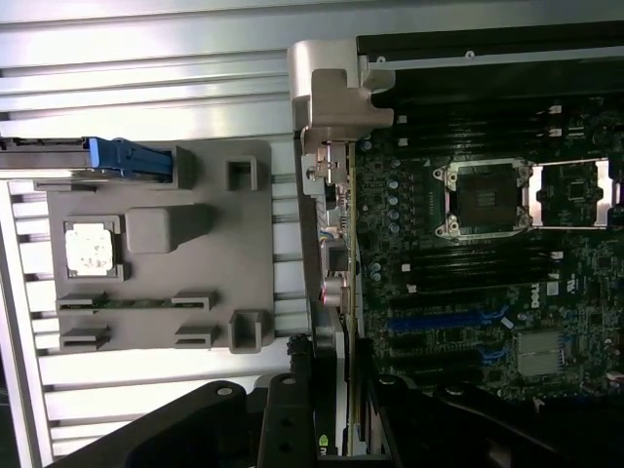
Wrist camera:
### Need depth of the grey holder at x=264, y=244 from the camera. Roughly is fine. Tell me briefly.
It's 38 centimetres away.

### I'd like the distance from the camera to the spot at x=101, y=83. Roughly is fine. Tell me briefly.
37 centimetres from the camera.

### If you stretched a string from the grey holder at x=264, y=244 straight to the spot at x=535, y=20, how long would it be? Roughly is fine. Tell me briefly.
roughly 34 centimetres

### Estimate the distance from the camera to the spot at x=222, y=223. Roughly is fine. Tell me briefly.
Roughly 38 centimetres from the viewpoint.

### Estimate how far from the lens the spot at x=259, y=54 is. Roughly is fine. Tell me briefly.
Roughly 37 centimetres from the viewpoint.

